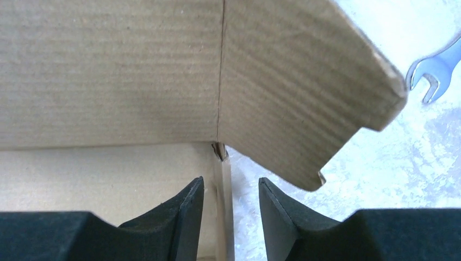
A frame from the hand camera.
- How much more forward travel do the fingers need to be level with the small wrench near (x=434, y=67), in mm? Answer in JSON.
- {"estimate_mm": 75}
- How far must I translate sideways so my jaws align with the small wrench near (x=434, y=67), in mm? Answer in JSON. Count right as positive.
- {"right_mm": 154}
